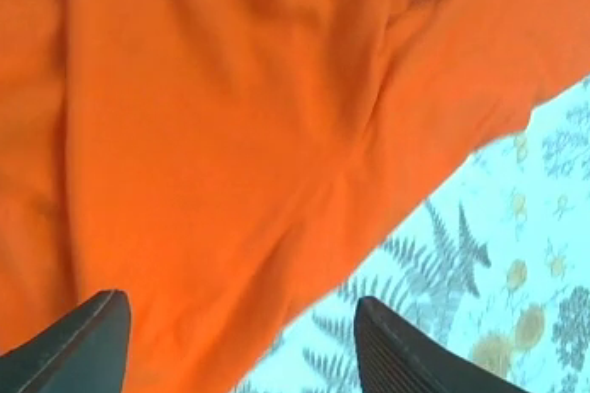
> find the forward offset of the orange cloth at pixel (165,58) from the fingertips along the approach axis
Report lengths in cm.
Approximately 13.2 centimetres.
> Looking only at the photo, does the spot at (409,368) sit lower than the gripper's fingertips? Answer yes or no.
Yes.
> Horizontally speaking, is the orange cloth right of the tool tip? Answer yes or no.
No
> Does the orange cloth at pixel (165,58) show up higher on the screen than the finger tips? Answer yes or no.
Yes.
